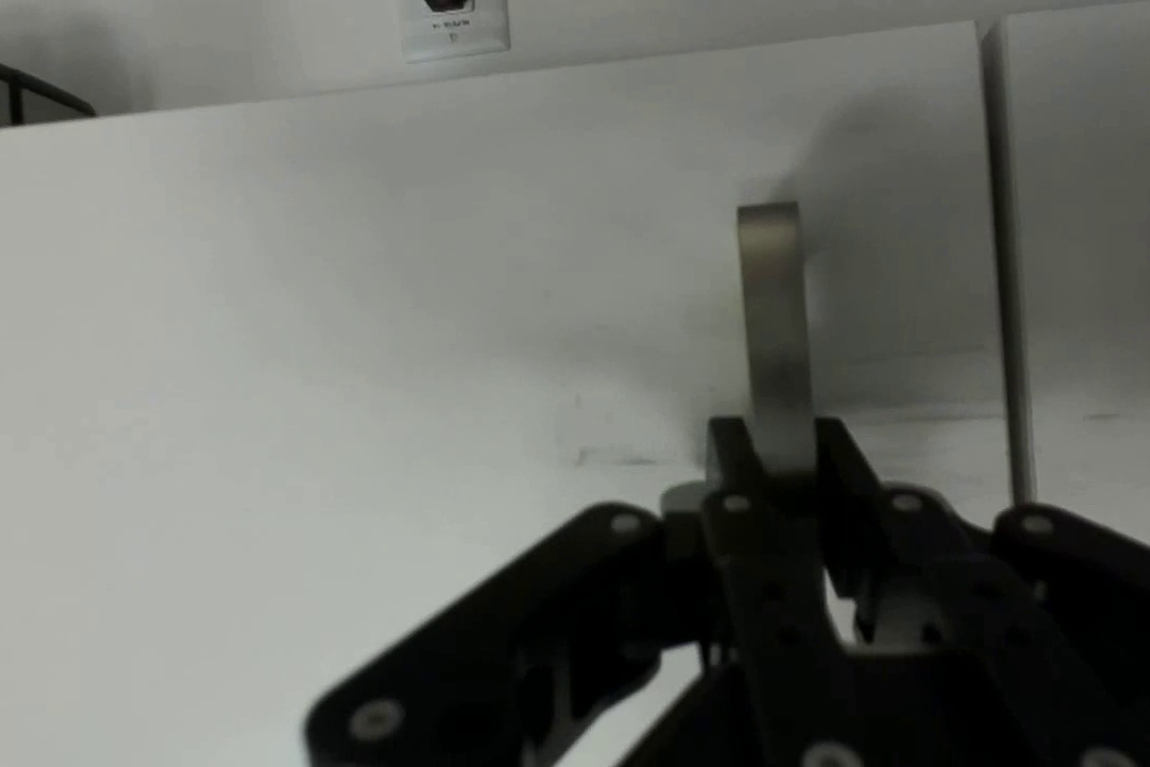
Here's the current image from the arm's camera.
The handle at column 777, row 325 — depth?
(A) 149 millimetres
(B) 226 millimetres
A
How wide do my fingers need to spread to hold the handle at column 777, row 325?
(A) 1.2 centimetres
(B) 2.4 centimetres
A
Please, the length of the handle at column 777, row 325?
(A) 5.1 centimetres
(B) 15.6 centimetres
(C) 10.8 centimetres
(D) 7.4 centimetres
A
